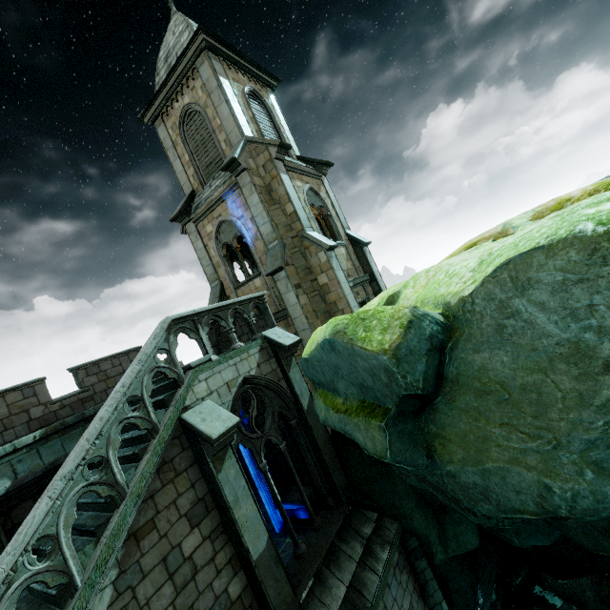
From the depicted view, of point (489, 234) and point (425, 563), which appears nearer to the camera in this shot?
point (489, 234)

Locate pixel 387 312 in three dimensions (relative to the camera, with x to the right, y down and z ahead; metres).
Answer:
(1.22, 0.11, 4.52)

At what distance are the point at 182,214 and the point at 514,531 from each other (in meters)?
15.7

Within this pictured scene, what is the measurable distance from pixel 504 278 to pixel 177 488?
6.58 metres

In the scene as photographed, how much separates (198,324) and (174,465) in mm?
3041

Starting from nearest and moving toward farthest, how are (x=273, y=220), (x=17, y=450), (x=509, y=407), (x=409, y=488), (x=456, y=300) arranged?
(x=509, y=407) → (x=456, y=300) → (x=17, y=450) → (x=409, y=488) → (x=273, y=220)

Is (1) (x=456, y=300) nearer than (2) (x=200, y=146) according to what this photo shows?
Yes

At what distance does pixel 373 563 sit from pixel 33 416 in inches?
414

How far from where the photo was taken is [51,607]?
4457mm

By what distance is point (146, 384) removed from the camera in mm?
6051

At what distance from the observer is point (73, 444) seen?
6.72 meters

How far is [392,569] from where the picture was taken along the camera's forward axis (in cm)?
823

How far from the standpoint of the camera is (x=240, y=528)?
609cm

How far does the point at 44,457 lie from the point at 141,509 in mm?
2745

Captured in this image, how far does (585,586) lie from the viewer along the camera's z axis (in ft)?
46.5

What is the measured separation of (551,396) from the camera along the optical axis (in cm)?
333

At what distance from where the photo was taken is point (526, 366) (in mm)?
3537

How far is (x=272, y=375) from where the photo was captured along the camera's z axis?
8.59 meters

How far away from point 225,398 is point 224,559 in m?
3.07

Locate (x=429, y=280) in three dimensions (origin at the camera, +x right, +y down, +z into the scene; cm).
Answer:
(245, -48, 600)

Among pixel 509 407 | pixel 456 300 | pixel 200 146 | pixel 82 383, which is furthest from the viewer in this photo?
pixel 200 146

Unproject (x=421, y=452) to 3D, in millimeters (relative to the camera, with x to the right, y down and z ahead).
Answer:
(1763, 2224, 4605)
